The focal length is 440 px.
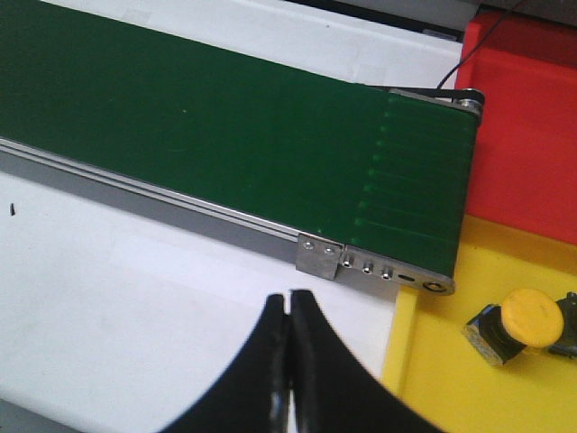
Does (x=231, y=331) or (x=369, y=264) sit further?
(x=231, y=331)

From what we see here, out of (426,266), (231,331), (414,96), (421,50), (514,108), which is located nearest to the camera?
(426,266)

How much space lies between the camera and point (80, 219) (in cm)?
40.0

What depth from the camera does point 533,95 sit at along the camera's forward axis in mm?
474

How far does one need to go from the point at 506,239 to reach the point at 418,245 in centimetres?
11.2

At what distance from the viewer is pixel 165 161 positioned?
13.63 inches

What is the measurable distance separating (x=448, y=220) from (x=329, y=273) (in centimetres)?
10.2

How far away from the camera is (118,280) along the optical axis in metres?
0.375

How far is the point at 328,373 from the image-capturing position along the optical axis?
0.248 ft

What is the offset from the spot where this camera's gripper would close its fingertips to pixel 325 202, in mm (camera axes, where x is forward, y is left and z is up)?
(217, -27, 35)

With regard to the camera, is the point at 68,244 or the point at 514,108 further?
the point at 514,108

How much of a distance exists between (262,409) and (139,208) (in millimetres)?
367

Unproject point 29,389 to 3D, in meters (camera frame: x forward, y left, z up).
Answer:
(0.334, 0.191, -0.137)

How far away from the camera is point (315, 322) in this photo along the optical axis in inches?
3.71

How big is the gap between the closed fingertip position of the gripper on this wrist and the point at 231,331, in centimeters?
25.5

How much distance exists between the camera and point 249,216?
0.328 m

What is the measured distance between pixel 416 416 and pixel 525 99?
492 mm

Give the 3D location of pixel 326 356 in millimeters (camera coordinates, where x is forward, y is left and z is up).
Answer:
(81, -7, -27)

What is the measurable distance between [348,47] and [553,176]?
25.2 centimetres

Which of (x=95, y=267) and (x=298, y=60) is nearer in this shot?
(x=95, y=267)

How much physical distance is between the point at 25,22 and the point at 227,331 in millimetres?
341

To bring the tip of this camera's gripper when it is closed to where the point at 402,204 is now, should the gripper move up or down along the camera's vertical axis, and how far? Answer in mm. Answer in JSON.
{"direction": "up", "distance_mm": 33}

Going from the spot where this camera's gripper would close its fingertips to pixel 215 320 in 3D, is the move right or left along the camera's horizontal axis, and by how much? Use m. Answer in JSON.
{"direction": "left", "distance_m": 0.060}

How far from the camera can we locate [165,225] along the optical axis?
40.0 centimetres

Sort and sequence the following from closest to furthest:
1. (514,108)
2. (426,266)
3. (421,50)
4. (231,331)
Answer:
(426,266) → (231,331) → (514,108) → (421,50)

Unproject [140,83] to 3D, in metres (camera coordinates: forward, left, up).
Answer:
(0.383, 0.125, 0.105)

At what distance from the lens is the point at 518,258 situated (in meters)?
0.386
